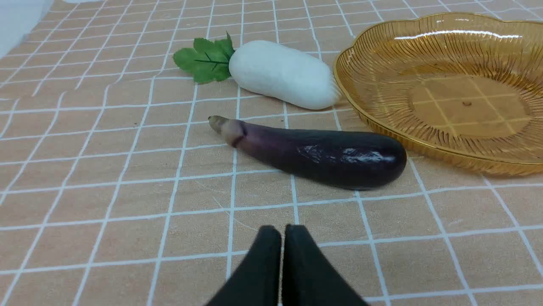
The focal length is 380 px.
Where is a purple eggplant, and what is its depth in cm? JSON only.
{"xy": [355, 160], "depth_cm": 27.8}
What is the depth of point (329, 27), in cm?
54.2
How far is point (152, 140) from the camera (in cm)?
37.0
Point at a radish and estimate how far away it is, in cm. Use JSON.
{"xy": [272, 69], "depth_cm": 37.8}
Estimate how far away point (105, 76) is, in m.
0.48
